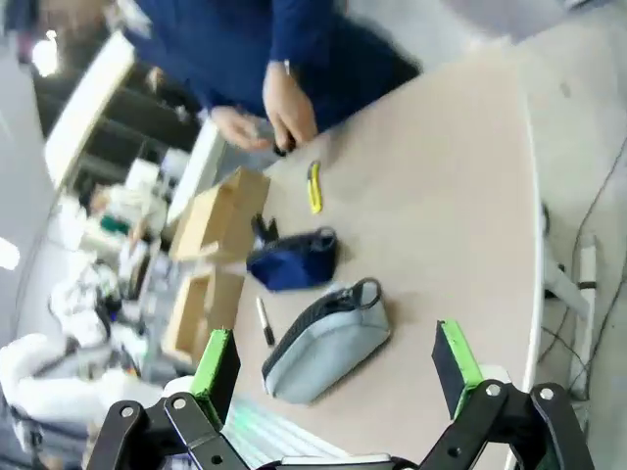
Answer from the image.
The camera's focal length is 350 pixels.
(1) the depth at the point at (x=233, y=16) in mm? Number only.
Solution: 599
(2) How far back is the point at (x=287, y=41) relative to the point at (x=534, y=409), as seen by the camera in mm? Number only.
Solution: 452
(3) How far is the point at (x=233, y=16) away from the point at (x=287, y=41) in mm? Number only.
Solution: 173
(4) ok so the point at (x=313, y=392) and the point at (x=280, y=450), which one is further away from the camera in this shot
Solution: point at (x=280, y=450)
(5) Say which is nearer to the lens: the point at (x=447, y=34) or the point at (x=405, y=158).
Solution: point at (x=405, y=158)
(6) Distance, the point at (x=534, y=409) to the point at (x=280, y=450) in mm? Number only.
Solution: 562
